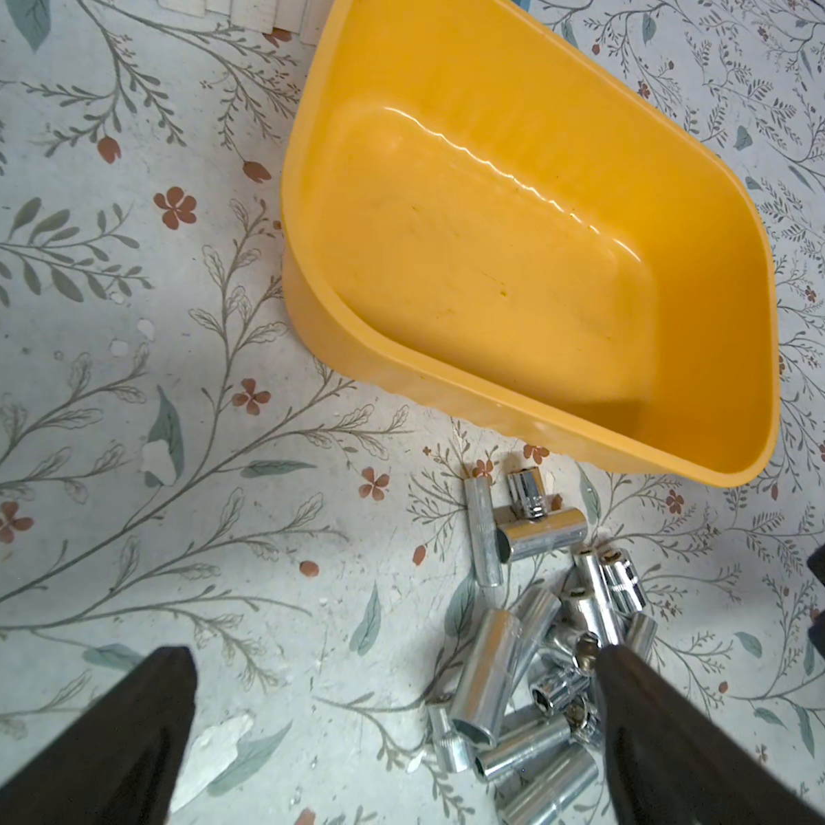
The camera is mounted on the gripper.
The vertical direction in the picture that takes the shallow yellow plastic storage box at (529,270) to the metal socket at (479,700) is down.
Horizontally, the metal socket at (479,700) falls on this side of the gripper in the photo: right
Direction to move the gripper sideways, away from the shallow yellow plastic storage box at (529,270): left.
